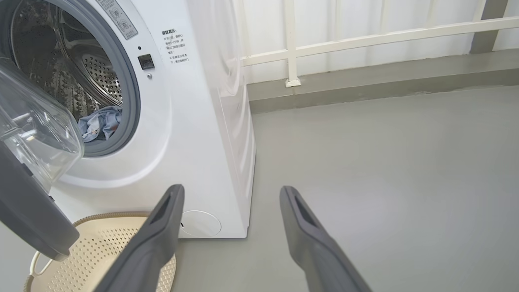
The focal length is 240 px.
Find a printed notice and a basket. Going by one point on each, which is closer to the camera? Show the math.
Printed notice: at (175, 50), depth ≈ 34.9 cm
Basket: at (59, 287), depth ≈ 53.0 cm
Comparison: 34.9 < 53.0
Answer: printed notice
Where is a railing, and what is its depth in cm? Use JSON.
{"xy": [479, 25], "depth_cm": 93.6}
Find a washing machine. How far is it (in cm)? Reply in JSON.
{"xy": [120, 41], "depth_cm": 37.0}
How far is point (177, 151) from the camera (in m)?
0.451
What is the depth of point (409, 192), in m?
0.600
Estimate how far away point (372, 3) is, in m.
0.988
